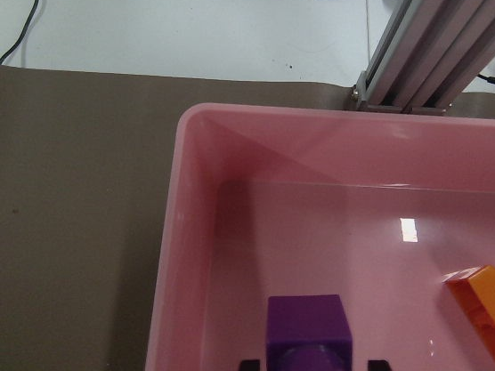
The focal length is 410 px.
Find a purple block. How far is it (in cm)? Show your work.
Pixel: (308, 330)
Opposite edges: (267, 332), (350, 332)
Size in the image = 350 - 267 = 83 px
Actual size ≈ 2.9 cm
Distance from the camera = focal length · actual size / size in the image = 410 · 2.9 / 83 = 14.3 cm
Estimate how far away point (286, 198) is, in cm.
30.2
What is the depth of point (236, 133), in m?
0.238
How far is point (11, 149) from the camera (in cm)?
30.5
